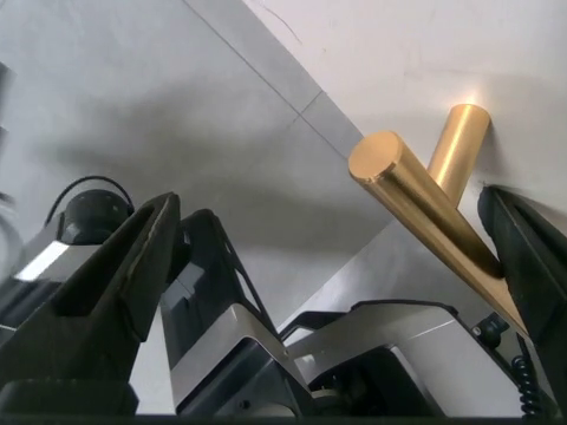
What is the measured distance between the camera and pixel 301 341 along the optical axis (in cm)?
84.2

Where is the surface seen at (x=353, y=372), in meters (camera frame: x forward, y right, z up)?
(0.747, 0.138, -0.311)

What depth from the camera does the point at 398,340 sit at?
2.524ft

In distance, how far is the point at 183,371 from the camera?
56.8cm

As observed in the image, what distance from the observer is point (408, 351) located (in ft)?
2.471

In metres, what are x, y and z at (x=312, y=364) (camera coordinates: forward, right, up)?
(0.784, 0.060, -0.308)

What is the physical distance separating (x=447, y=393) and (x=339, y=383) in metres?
0.195

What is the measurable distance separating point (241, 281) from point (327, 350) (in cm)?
26.2

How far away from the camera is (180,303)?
2.362 ft

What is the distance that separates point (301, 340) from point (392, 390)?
0.218 meters

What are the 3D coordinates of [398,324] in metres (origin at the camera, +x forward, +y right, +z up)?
(0.789, 0.238, -0.230)

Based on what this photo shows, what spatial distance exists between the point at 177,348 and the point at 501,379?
550 mm

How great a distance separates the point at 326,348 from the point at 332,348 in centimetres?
1.3

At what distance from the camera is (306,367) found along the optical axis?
771mm

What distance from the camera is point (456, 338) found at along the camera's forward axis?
0.723 metres

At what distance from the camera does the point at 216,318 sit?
2.092 ft

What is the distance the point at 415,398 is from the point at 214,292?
412 millimetres

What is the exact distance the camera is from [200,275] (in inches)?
28.43
